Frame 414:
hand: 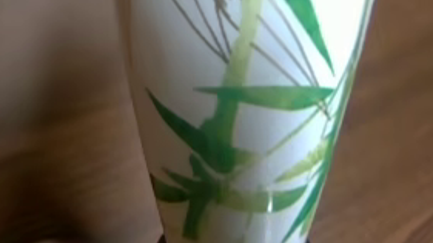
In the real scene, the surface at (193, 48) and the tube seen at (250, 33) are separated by 0.7 cm, point to point.
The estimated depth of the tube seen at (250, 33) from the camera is 6.1 cm.
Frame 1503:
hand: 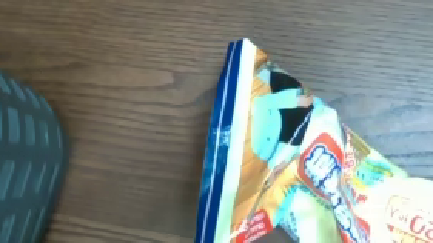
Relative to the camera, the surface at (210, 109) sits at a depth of 39.0 cm.
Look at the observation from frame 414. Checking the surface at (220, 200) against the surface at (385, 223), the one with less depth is the surface at (220, 200).
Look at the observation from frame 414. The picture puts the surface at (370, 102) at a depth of 33.9 cm.
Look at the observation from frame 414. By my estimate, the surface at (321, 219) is 32.7 cm from the camera.
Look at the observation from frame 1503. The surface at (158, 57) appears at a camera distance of 40.1 cm.
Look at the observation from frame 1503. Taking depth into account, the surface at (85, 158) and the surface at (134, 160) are 4.1 cm apart.
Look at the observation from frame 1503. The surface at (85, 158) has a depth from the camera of 40.1 cm.
